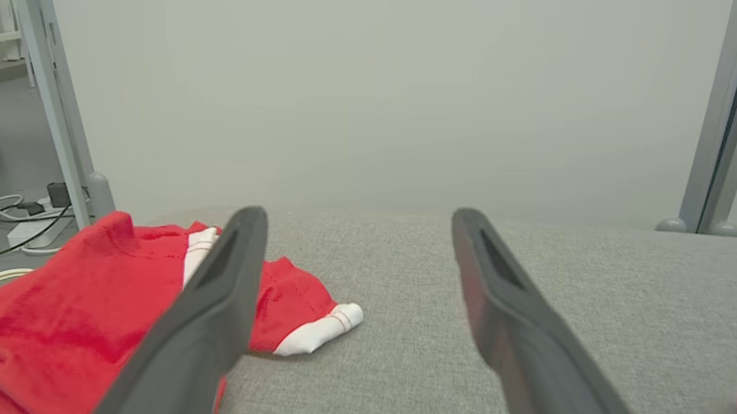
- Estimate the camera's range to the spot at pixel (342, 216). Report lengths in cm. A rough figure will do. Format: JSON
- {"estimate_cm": 47}
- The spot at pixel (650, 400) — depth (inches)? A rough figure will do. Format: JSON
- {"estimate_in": 10}
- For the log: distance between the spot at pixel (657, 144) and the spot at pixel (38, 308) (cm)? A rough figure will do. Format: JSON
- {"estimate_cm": 70}
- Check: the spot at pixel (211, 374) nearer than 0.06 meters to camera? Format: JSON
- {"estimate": false}
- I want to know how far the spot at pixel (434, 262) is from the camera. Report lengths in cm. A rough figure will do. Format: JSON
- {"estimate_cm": 38}
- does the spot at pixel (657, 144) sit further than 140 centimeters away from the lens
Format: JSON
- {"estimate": false}
